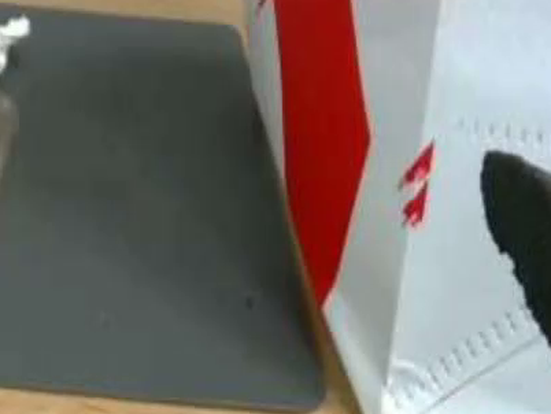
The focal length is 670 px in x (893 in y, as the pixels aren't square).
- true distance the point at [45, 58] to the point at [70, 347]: 27.4 centimetres
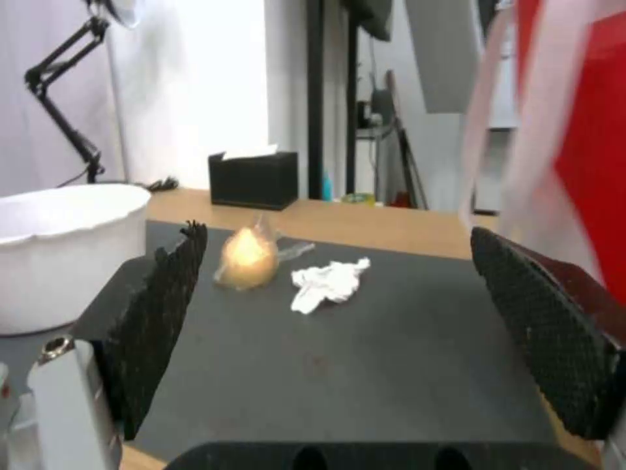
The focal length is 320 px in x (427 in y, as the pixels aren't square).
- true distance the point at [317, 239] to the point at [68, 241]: 38.4 centimetres
